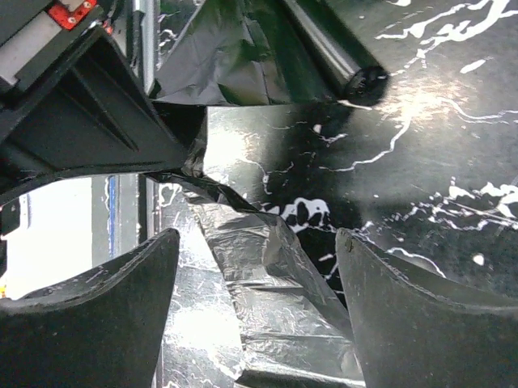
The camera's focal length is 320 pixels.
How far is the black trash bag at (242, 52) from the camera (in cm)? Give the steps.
Actual size ≈ 12.5 cm
Opposite edges: (171, 52), (369, 52)
Size in pixels = 369 - 171 = 198 px
Depth = focal length × actual size / size in pixels = 320 × 12.5 / 198 = 20.2 cm
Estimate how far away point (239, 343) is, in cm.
27.0
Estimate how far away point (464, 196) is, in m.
0.169
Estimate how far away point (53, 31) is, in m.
0.110
